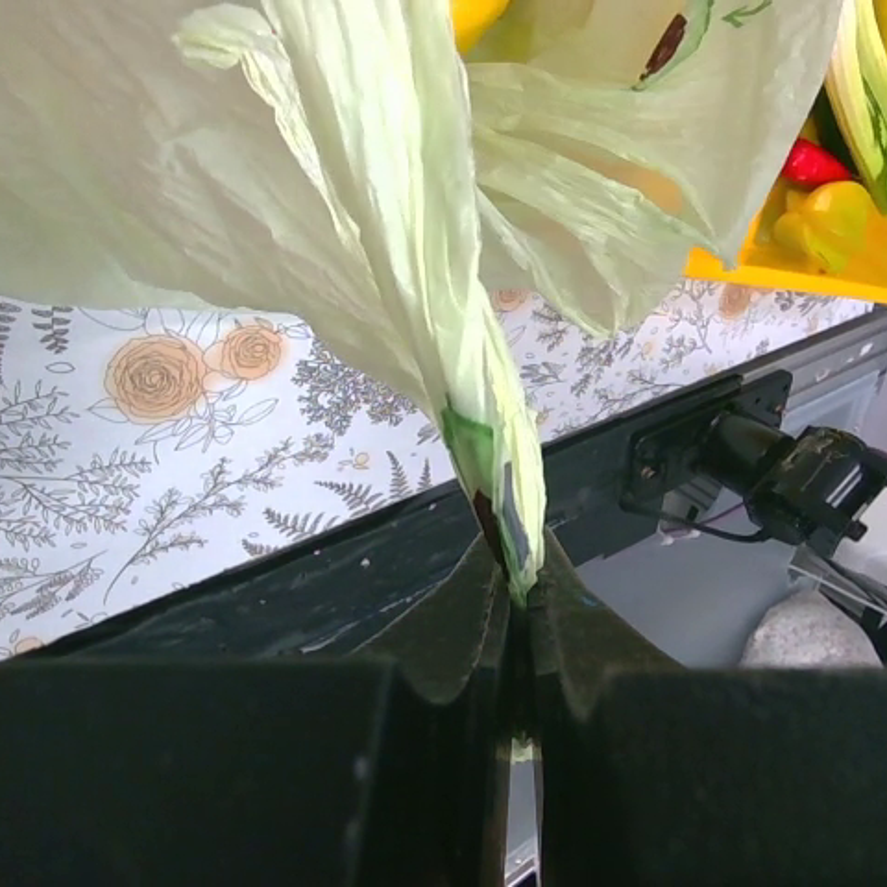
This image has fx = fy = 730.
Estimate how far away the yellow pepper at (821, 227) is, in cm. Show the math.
Actual size ≈ 5.5 cm
Edge pixels: (808, 258), (842, 181)
Apparent size = sqrt((842 - 808)^2 + (258 - 181)^2) = 84 px
Distance from the camera = focal length * actual size / apparent size = 730 * 5.5 / 84 = 47.8 cm
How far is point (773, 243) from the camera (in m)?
0.519
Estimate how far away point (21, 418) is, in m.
0.279
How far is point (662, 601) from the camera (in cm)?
70.6
